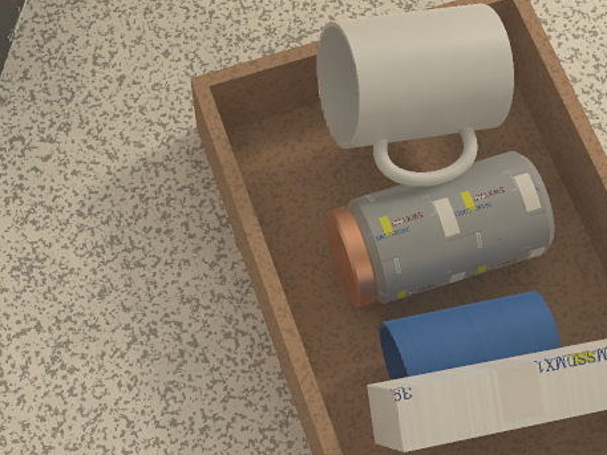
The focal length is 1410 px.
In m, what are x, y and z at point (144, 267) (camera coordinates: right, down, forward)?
(-0.120, 0.030, 1.053)

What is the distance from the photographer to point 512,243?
993 millimetres

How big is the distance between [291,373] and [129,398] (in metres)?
0.13

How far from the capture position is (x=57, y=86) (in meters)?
1.12

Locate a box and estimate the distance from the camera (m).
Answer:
[516, 391], 0.912 m

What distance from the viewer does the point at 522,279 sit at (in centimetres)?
104.7

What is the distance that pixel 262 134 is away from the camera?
3.604 ft

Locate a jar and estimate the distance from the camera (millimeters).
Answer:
(440,230), 979 millimeters

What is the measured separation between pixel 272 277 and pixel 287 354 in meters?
0.06

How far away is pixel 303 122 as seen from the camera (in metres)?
1.10

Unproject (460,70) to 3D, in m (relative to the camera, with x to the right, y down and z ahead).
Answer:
(0.107, -0.107, 0.970)

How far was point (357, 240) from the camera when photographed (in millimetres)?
975

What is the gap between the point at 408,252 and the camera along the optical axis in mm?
976

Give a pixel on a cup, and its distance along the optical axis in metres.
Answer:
(468, 334), 0.956 metres

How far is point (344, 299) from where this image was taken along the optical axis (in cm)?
103.9
